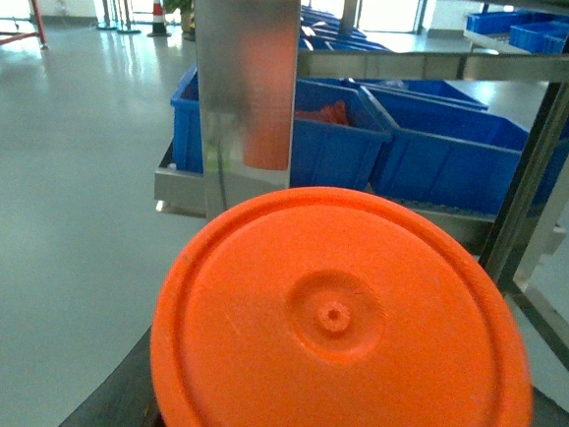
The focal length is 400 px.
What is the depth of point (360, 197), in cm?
6.9
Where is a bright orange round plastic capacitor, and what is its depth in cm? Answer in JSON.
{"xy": [320, 306], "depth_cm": 6.8}
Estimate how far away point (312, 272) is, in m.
0.068
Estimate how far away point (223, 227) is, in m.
0.068
